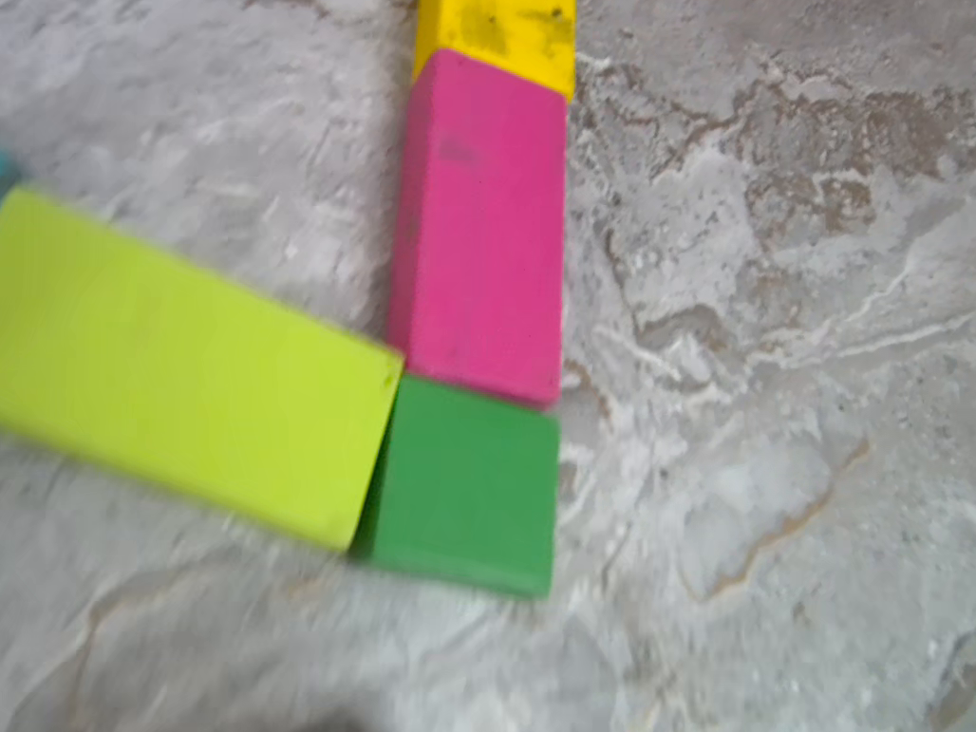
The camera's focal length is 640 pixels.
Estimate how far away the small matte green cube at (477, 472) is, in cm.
9.7
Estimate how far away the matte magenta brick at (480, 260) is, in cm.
11.5
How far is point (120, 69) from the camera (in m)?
0.109
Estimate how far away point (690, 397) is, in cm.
13.8
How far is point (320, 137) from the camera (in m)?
0.120
